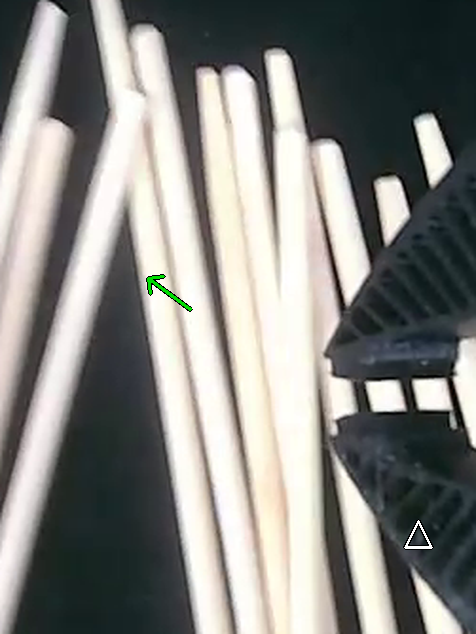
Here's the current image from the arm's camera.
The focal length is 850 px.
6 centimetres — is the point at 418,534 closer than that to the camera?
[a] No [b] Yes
[a] No
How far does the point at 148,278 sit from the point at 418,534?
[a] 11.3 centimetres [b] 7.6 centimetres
[b] 7.6 centimetres
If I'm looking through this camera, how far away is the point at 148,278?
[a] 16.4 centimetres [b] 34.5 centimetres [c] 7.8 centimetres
[a] 16.4 centimetres
